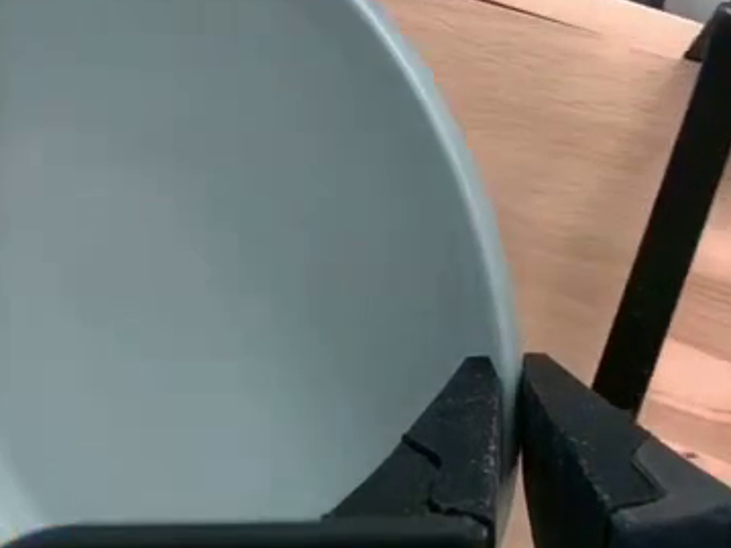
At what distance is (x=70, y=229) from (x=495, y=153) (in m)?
0.102

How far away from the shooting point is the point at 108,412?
153 mm

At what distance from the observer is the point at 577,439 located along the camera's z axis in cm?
7.3

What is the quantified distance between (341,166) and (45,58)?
0.066 m

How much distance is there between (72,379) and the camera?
15.5cm

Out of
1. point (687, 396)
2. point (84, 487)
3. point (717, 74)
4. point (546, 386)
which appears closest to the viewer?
point (546, 386)

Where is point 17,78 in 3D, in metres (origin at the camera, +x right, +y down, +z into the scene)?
(-0.069, -0.039, 0.141)

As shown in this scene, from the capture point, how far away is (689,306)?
0.960 ft

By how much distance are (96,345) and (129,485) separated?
0.032 meters

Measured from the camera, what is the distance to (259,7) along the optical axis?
0.111 meters

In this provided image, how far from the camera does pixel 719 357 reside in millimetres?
290

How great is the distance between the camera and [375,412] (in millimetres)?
126

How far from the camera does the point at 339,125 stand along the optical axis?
0.112 metres

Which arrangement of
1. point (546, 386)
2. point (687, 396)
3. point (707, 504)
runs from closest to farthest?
point (707, 504) → point (546, 386) → point (687, 396)

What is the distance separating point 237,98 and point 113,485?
0.296ft

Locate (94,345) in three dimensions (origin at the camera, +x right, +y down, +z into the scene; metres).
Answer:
(-0.058, 0.016, 0.152)

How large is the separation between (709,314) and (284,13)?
0.258 m

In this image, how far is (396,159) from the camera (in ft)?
0.354

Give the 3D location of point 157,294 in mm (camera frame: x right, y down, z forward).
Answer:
(-43, 4, 144)

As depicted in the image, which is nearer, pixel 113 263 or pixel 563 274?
pixel 113 263

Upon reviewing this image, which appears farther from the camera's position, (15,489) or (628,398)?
(15,489)

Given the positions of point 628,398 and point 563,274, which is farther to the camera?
point 563,274

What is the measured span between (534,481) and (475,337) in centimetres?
2.7
